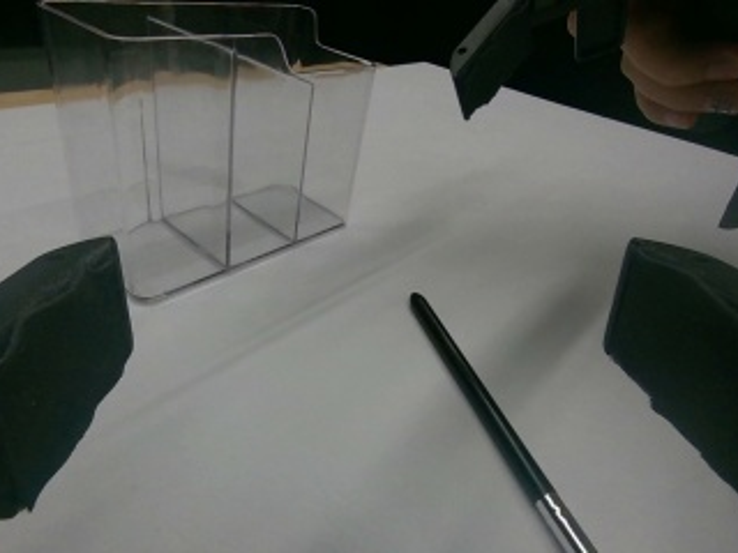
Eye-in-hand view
1. From where this photo was taken, how far away is the spot at <683, 162>, in meters? Leave out the unit.
0.498
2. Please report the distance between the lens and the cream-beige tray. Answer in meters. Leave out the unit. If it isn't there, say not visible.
not visible
3. Where in the image do you see the pen, and how far from the camera (in meters)? If it isn't there, say not visible.
<492, 420>, 0.176 meters
4. What is the depth value of the spot at <349, 144>, in meters? Leave out the unit.
0.246
